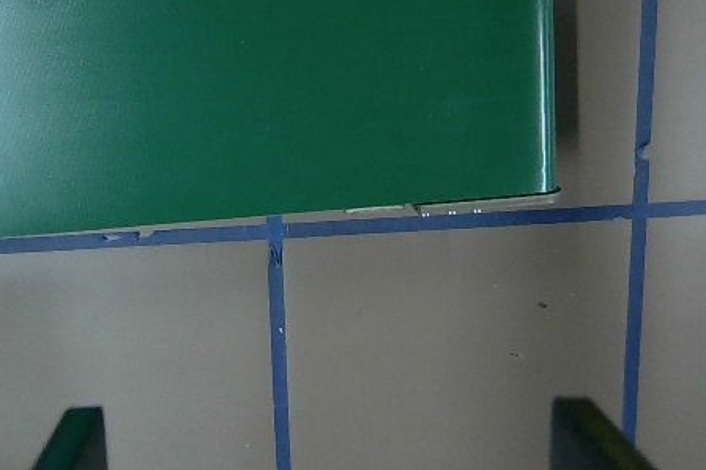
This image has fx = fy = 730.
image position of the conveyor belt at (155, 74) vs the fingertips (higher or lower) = higher
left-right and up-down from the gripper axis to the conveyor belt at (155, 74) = 72 mm left, 74 mm up
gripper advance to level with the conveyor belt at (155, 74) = 233 mm
